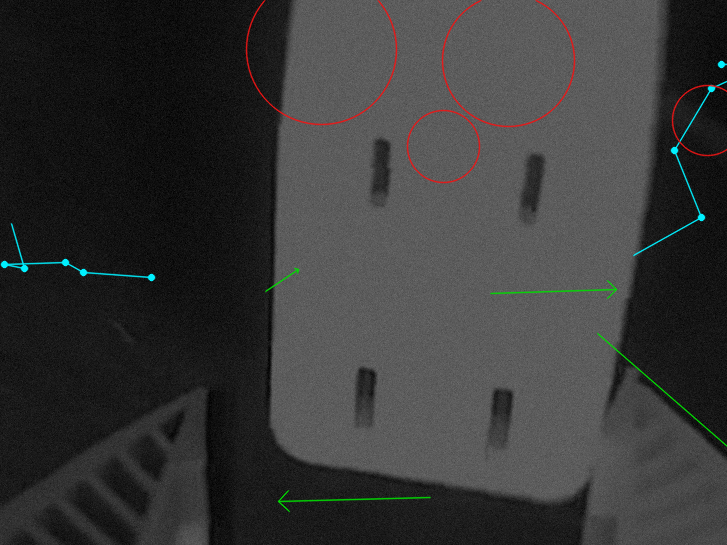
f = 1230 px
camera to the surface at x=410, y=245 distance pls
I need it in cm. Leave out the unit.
10.6
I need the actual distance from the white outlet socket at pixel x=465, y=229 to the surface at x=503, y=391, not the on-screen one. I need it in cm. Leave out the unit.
1.8
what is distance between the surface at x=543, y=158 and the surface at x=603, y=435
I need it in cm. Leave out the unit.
3.2
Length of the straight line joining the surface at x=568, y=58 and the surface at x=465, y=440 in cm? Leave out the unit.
3.8
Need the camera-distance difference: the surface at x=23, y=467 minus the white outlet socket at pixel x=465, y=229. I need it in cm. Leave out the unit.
3.0
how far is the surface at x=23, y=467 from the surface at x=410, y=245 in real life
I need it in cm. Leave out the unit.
5.6
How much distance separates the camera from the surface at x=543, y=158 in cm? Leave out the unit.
10.2
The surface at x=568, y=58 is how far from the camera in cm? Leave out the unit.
9.8
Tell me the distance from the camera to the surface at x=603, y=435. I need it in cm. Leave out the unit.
12.0
